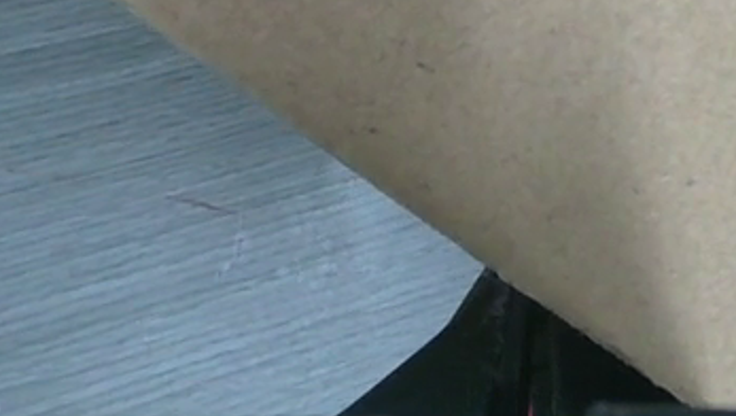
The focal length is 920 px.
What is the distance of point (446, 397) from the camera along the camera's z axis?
0.290 ft

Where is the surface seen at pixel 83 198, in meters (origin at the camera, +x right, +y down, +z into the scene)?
(-0.068, -0.003, 0.242)

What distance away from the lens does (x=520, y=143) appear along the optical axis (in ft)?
0.27

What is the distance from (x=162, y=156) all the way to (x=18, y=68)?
3.8cm

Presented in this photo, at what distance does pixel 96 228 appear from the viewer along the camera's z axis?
0.802 ft

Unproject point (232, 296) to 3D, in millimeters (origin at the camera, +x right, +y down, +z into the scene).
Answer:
(-34, 23, 256)

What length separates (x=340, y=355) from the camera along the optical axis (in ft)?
0.87

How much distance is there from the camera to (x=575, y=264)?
0.09 m

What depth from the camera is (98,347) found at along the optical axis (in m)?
0.25

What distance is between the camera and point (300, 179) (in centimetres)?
25.2

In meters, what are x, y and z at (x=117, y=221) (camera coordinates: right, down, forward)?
(-0.061, 0.003, 0.245)

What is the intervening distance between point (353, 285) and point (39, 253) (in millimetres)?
79

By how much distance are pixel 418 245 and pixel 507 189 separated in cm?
18.0

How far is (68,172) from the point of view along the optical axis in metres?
0.24

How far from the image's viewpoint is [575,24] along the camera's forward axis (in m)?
0.08

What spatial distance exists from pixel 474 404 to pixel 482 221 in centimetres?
1.7
